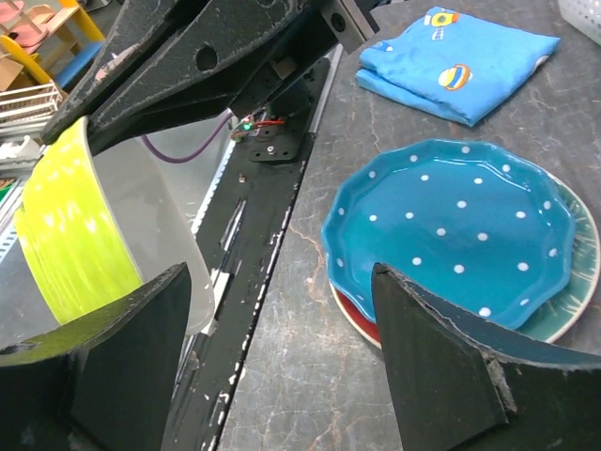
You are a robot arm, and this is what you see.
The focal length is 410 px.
Taking the blue white-dotted plate located at (453, 235) as the reference, how far behind it is the spot at pixel (537, 49) in depth?
1. 16.3 centimetres
2. 25.2 centimetres
3. 10.5 centimetres
4. 6.7 centimetres

3

Determine whether the spot at pixel (5, 74) or the spot at pixel (509, 169) is closer to the camera.
1. the spot at pixel (509, 169)
2. the spot at pixel (5, 74)

1

distance camera the spot at pixel (245, 158)
1. 83.5 centimetres
2. 22.6 centimetres
3. 54.0 centimetres
4. 34.9 centimetres

3

Would you say the spot at pixel (7, 152) or the spot at pixel (222, 101) is farther from the camera?
1. the spot at pixel (7, 152)
2. the spot at pixel (222, 101)

1

Guess how far the spot at pixel (439, 40) is from the lens.
1. 36.3 centimetres
2. 52.3 centimetres

2

How far is it from the blue white-dotted plate located at (453, 235) over to the spot at pixel (509, 169)?
1. 48.7 centimetres
2. 26.6 centimetres
3. 7.9 centimetres
4. 14.5 centimetres

3

how far is it the spot at pixel (7, 152) to the spot at pixel (245, 158)
1. 117.2 centimetres
2. 56.8 centimetres

2

